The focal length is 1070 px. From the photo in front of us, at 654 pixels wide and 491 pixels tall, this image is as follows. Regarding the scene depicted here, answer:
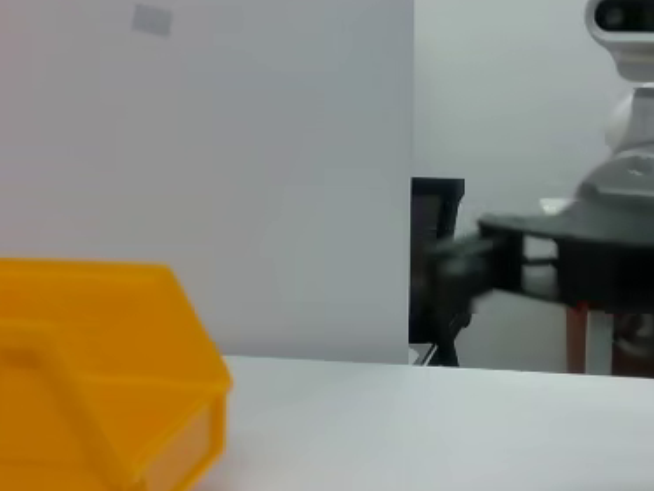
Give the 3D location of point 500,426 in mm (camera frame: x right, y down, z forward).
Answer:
(106, 111, 657)

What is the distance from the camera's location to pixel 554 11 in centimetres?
259.3

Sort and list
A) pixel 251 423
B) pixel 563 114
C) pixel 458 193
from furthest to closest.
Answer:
pixel 563 114, pixel 458 193, pixel 251 423

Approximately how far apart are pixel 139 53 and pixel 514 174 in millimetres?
1964

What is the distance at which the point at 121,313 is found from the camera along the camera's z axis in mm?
539

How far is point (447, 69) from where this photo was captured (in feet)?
8.720

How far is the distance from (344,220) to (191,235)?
0.394 ft

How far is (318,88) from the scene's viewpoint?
0.803 m

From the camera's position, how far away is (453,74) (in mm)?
2657

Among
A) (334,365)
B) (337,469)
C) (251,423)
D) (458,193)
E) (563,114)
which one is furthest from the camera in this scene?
(563,114)

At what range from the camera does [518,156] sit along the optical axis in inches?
104.98

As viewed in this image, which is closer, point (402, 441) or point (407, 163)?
point (402, 441)

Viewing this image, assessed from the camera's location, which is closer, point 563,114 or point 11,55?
point 11,55

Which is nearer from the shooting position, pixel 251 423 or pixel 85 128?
pixel 251 423

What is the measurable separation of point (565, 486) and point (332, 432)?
0.147 metres

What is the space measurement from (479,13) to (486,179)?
0.411 meters

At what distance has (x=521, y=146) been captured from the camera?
8.729 feet

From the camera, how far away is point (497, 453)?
0.612 meters

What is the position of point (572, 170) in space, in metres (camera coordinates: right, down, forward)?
(0.606, -0.185, 2.651)

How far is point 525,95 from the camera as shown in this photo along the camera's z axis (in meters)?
2.638

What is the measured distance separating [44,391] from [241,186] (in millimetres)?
420

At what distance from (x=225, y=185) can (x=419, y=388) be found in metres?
0.221

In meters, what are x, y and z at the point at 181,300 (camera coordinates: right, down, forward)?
(-0.073, 0.028, 0.532)
